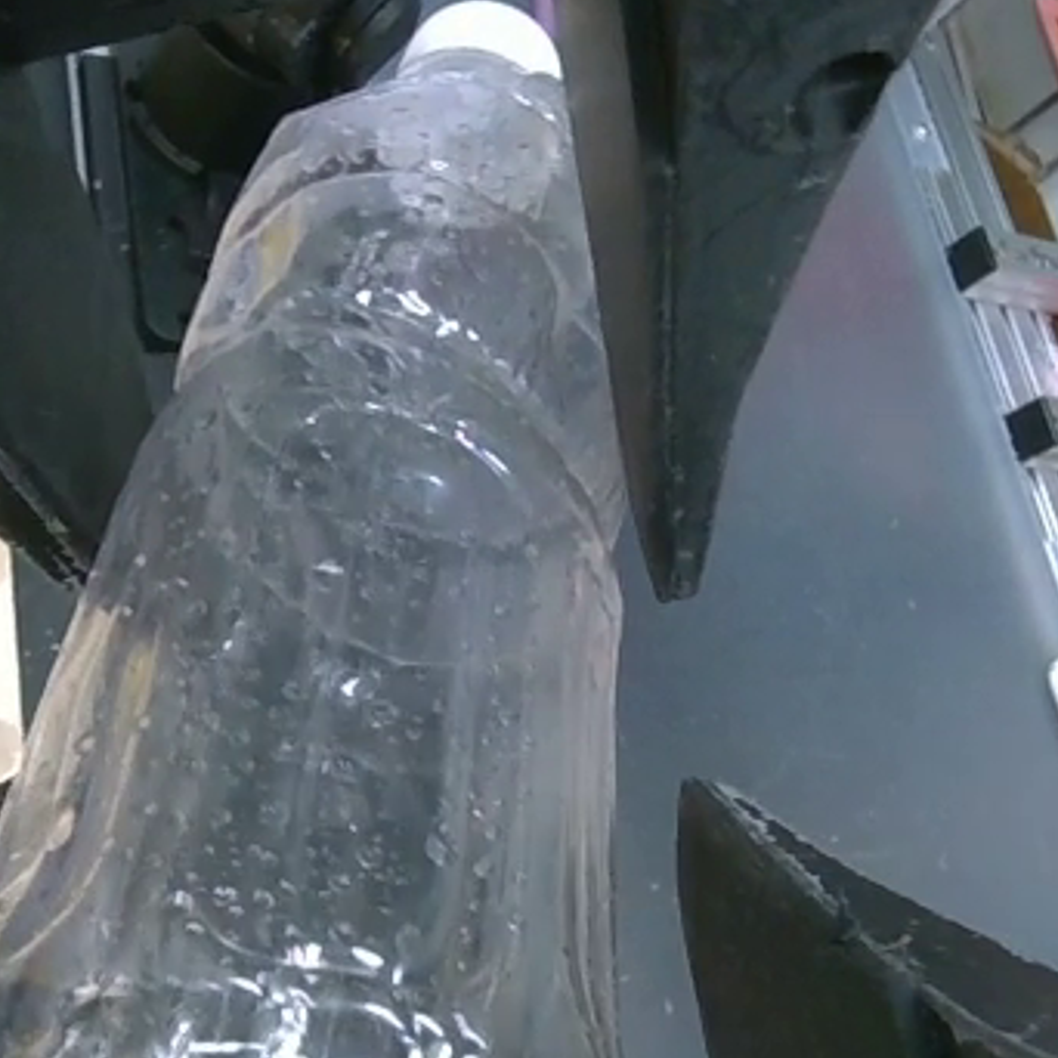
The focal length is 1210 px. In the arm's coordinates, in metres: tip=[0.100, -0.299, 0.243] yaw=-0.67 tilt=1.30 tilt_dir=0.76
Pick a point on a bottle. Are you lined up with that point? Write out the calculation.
Bottle: pixel (326, 778)
Going straight down, the gripper lands at: (370, 796)
Offset right in the picture ≈ -0.023 m
Offset up in the picture ≈ -0.012 m
Picture right, in the arm's axes = (cos(yaw), sin(yaw)) = (cos(-0.67), sin(-0.67)) = (0.784, -0.621)
Picture up, in the arm's axes = (-sin(yaw), cos(yaw)) = (0.621, 0.784)
Move = offset right × picture right + offset up × picture up = -0.023 × (0.784, -0.621) + (-0.012) × (0.621, 0.784) = (-0.025, 0.005) m
Goal = tip + move = (0.100, -0.299) + (-0.025, 0.005) = (0.075, -0.294) m
Length of the move = √((-0.025)² + 0.005²) = 0.025 m
Lined up (within 0.02 m)? 0.025 ≥ 0.02, so no
